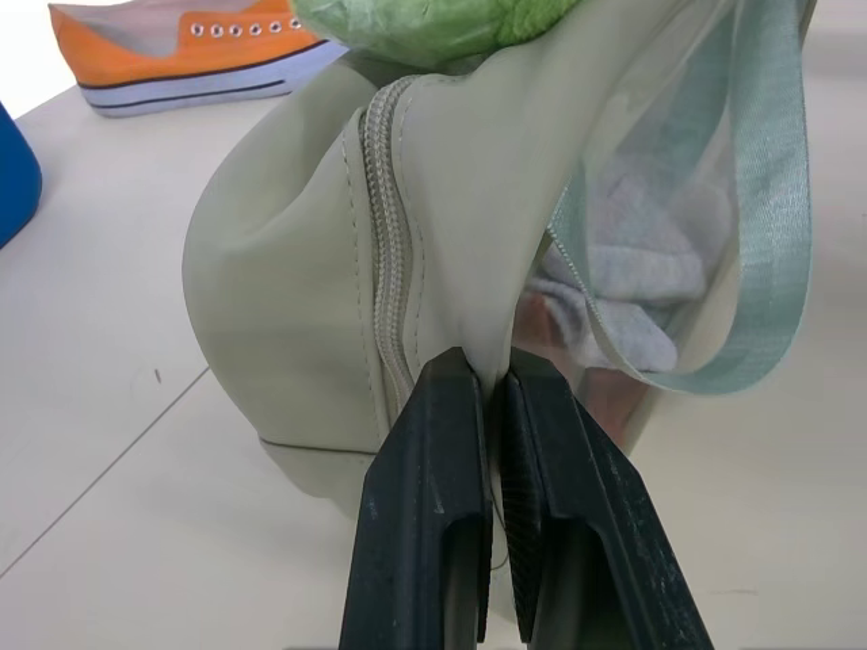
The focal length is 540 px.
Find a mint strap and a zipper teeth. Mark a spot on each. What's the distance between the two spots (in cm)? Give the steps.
Mint strap: at (766, 91), depth ≈ 18.7 cm
Zipper teeth: at (393, 244), depth ≈ 10.2 cm
Offset in the image plane ≈ 14.1 cm
Depth offset = 18.7 − 10.2 = 8.5 cm
Straight-line distance = √(offset in the image plane² + depth offset²) = √(14.1² + 8.5²) = 16.5 cm
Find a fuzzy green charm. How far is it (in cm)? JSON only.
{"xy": [428, 34], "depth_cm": 10.9}
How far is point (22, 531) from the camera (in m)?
0.221
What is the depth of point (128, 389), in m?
0.263
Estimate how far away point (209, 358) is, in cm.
12.7
